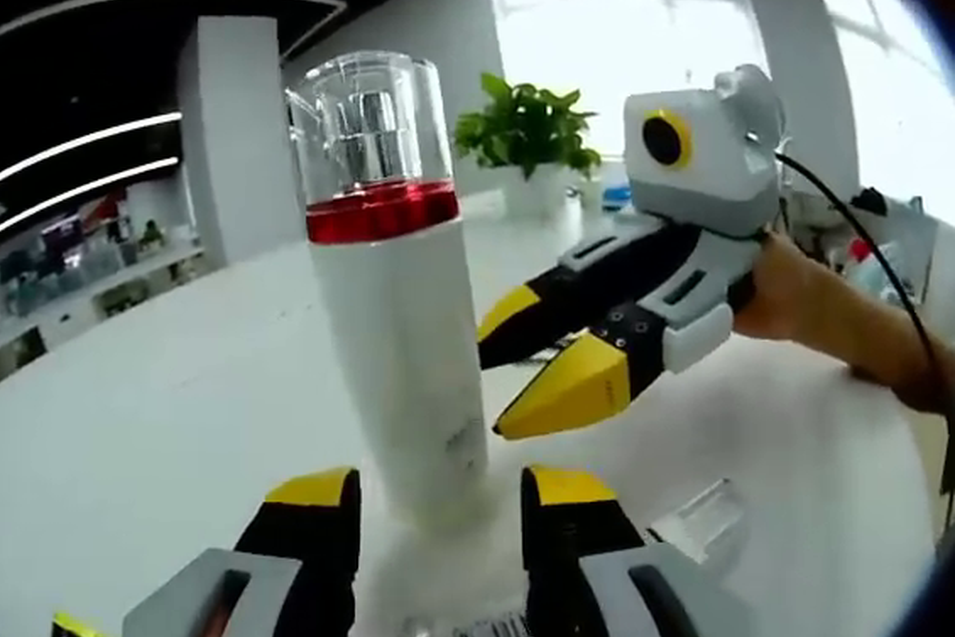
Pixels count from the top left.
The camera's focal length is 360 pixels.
Q1. Which direction, right or left, should a viewer glance to move from the white bottle located at (374, 159) over to the green plant in this picture?
A1. right

Q2. Would pushing the white bottle located at (374, 159) to the left, as seen from the camera, move it toward the green plant?
A2. no

